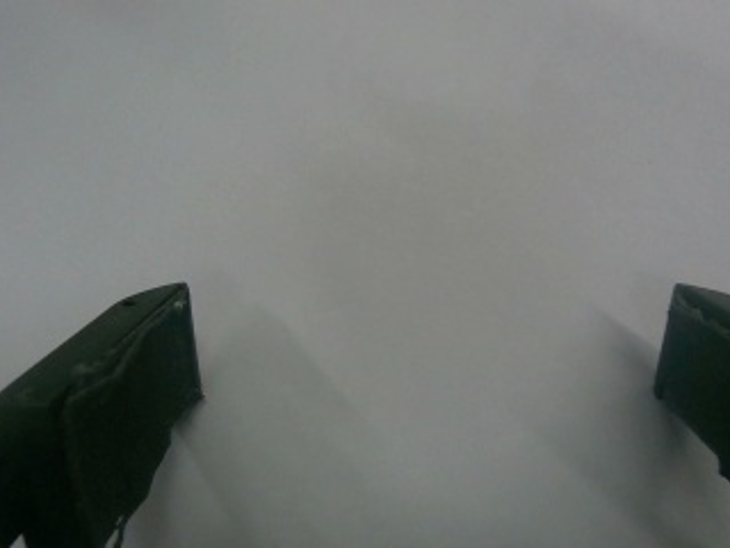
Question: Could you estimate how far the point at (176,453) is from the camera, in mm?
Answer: About 95 mm.

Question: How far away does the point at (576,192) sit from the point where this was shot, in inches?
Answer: Maybe 4.8 in.

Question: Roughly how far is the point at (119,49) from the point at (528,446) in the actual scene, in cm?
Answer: That's roughly 15.4 cm.

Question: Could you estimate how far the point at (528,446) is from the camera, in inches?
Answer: About 3.9 in.

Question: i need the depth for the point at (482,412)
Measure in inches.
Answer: The depth is 4.0 in.

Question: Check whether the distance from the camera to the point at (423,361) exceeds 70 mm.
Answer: Yes

